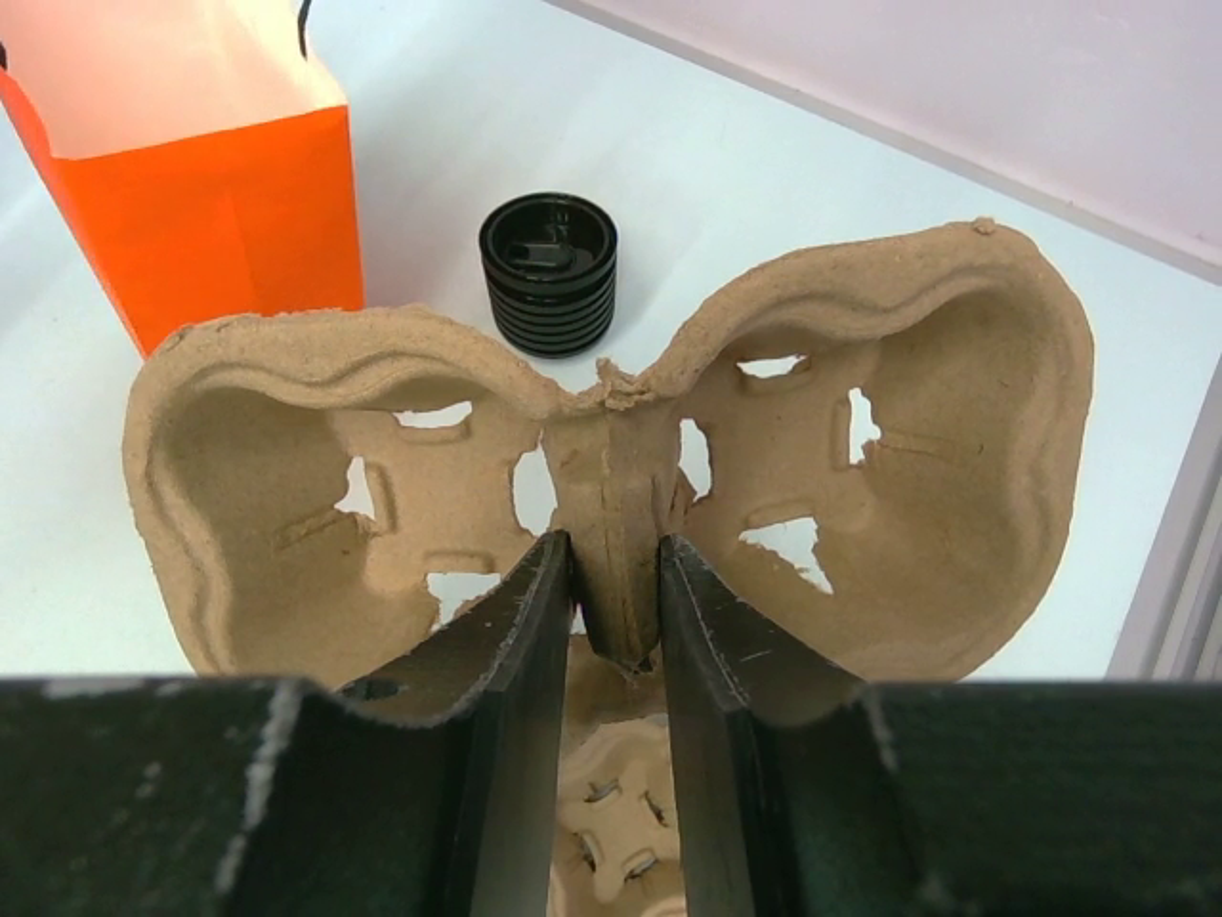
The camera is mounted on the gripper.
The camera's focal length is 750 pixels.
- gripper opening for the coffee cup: 0.08 m
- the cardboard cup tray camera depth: 0.18 m
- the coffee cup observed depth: 0.49 m
